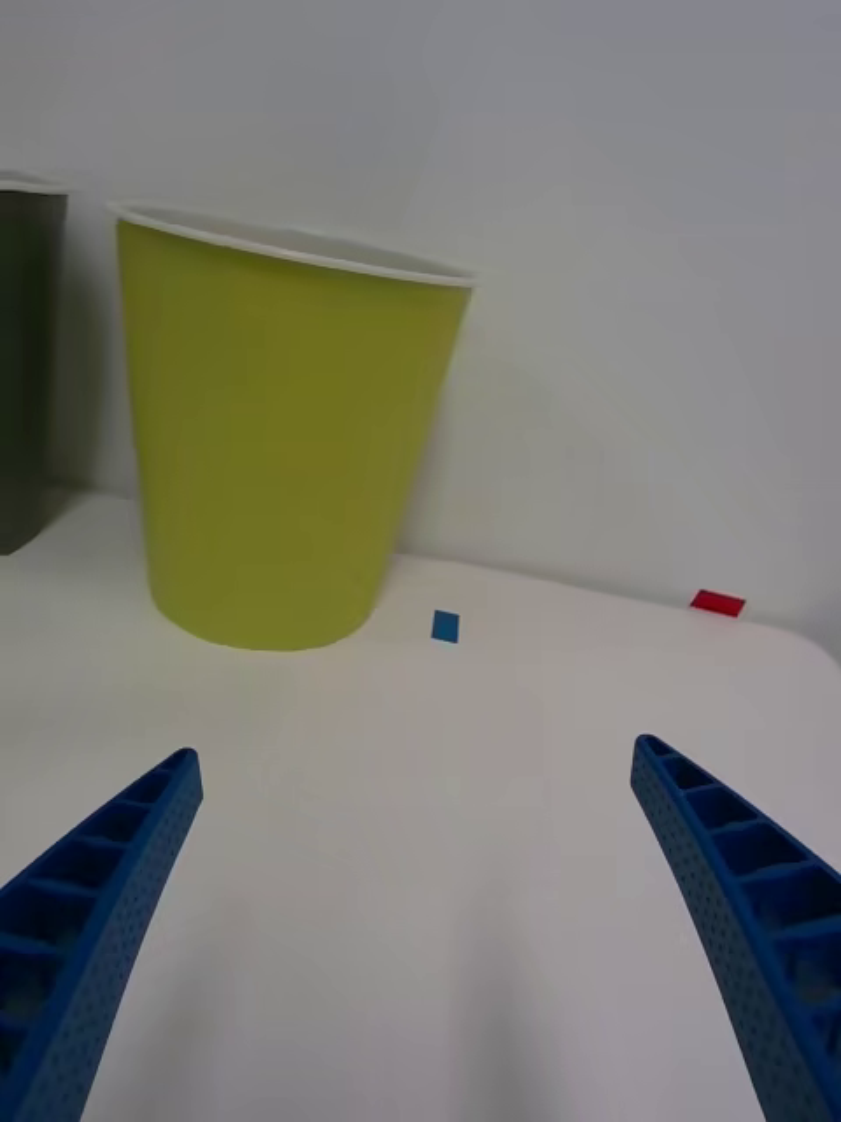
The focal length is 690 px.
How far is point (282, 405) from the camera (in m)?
0.344
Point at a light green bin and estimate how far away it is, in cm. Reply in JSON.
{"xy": [281, 458], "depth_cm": 36.1}
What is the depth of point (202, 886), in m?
0.281
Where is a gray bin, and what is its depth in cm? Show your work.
Pixel: (27, 369)
Edge pixels: (34, 184), (34, 537)
Size in pixels = 537 - 184 = 353 px
Physical size ~ 22.9 cm
Distance = focal length * physical size / size in pixels = 690 * 22.9 / 353 = 44.8 cm
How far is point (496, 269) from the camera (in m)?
0.474
